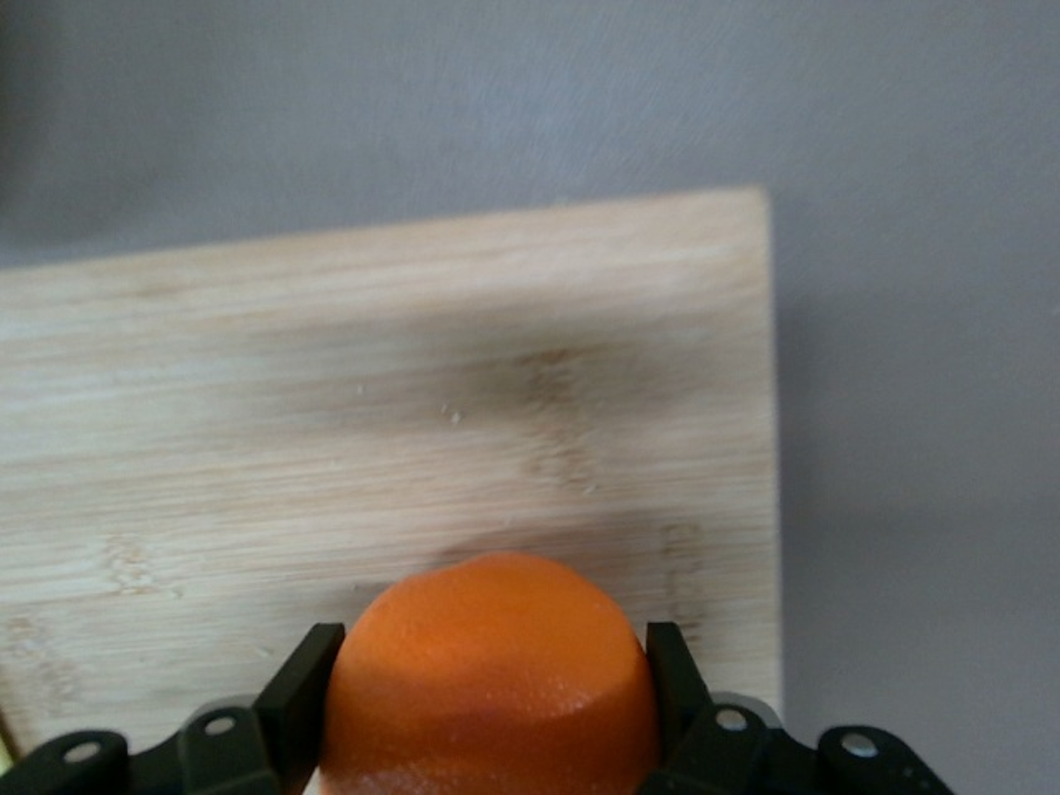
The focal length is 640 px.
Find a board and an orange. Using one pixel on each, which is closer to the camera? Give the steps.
Board: at (267, 429), depth ~ 16.8 cm
Orange: at (494, 674), depth ~ 12.3 cm
Comparison: 12.3 < 16.8
Closer: orange
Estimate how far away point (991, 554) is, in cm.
18.5
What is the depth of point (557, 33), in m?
0.155
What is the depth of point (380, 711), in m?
0.122
